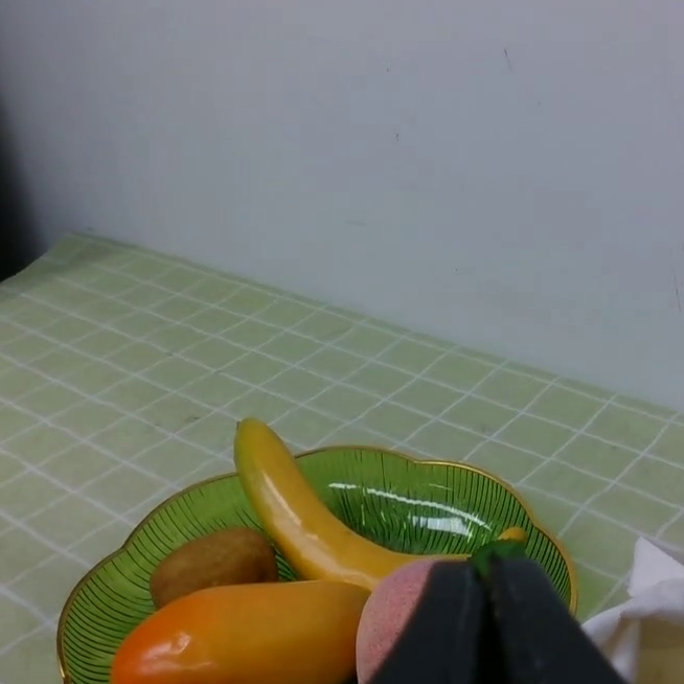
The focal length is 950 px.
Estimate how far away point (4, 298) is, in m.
0.95
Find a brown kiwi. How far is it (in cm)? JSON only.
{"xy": [227, 556], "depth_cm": 47.8}
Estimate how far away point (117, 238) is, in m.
1.09
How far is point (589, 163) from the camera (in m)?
0.65
